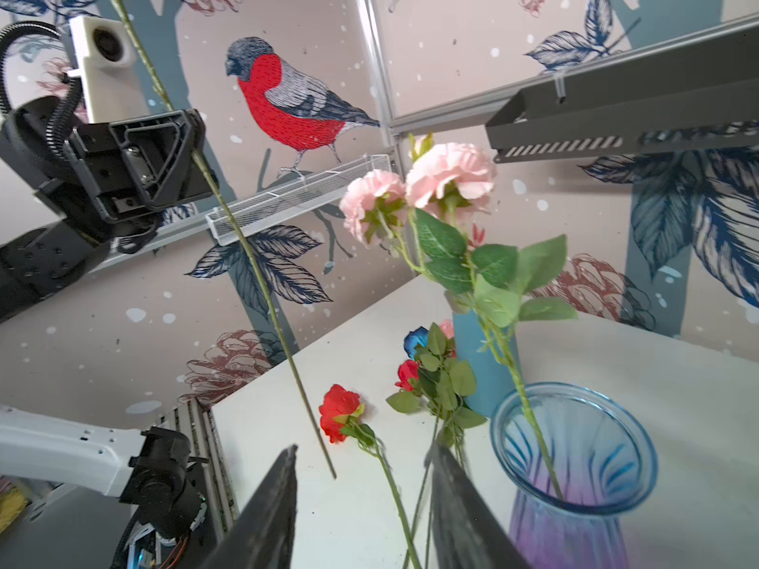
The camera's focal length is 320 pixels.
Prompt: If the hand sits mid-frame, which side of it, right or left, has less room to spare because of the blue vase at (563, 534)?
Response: right

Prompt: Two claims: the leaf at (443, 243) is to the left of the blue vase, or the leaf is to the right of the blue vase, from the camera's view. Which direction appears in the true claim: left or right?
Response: left

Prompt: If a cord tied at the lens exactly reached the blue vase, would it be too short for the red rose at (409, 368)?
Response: yes

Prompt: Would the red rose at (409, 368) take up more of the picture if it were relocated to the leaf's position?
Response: yes

